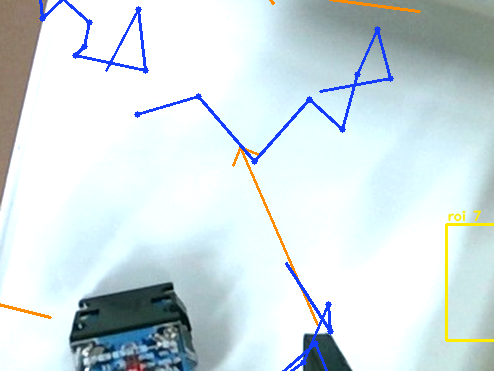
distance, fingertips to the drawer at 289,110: 9 cm
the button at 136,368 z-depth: 17 cm
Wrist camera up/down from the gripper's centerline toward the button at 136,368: down
